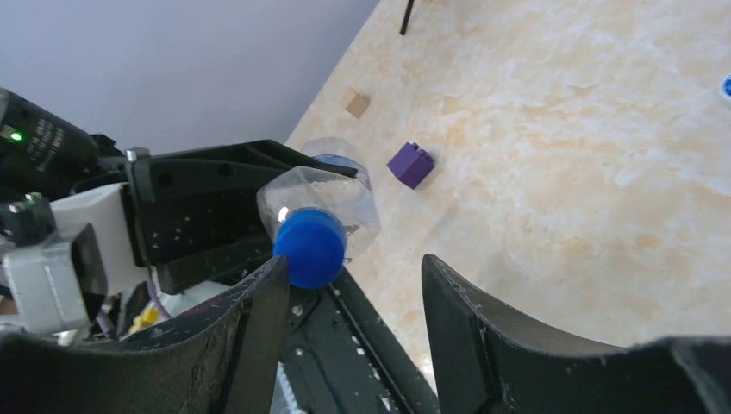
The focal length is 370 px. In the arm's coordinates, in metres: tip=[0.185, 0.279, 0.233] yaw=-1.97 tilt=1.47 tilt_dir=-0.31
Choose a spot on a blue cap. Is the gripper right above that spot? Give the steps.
Blue cap: pixel (310, 236)
Spot straight below the gripper: (545, 350)
Offset right in the image ≈ -0.010 m
Offset up in the image ≈ 0.008 m
Image right, in the arm's axes = (cos(yaw), sin(yaw)) = (cos(-1.97), sin(-1.97)) = (-0.389, -0.921)
Image up, in the arm's axes = (-sin(yaw), cos(yaw)) = (0.921, -0.389)
Move = offset right * image right + offset up * image up = -0.010 * (-0.389, -0.921) + 0.008 * (0.921, -0.389) = (0.011, 0.006) m
Target = tip + move = (0.185, 0.279) + (0.011, 0.006) = (0.196, 0.285) m
Length of the move = sqrt(0.011^2 + 0.006^2) = 0.013 m
Lined up (within 0.02 m)? 0.013 < 0.02, so yes
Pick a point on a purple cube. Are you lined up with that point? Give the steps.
Purple cube: pixel (412, 163)
Spot straight below the gripper: (545, 350)
Offset right in the image ≈ -0.083 m
Offset up in the image ≈ 0.209 m
Image right, in the arm's axes = (cos(yaw), sin(yaw)) = (cos(-1.97), sin(-1.97)) = (-0.389, -0.921)
Image up, in the arm's axes = (-sin(yaw), cos(yaw)) = (0.921, -0.389)
Move = offset right * image right + offset up * image up = -0.083 * (-0.389, -0.921) + 0.209 * (0.921, -0.389) = (0.225, -0.005) m
Target = tip + move = (0.185, 0.279) + (0.225, -0.005) = (0.410, 0.274) m
Length of the move = sqrt(0.225^2 + (-0.005)^2) = 0.225 m
Lined up (within 0.02 m)? 0.225 >= 0.02, so no
